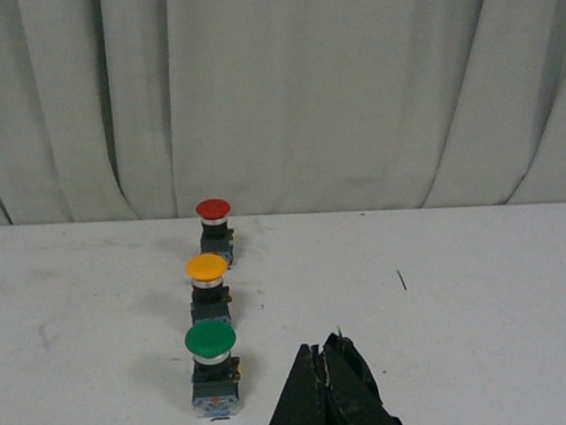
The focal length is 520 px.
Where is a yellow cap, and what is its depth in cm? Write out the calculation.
Pixel: (207, 266)
Edges: (186, 267), (227, 267)
Span in the image = 227 - 186 = 41 px
True span ≈ 3.7 cm
Distance from the camera = focal length · true span / span in the image = 520 · 3.7 / 41 = 46.9 cm
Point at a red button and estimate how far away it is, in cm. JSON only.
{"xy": [210, 210], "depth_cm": 57.4}
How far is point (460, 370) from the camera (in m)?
0.458
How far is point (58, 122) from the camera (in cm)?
60.7
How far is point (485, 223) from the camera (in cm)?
67.6
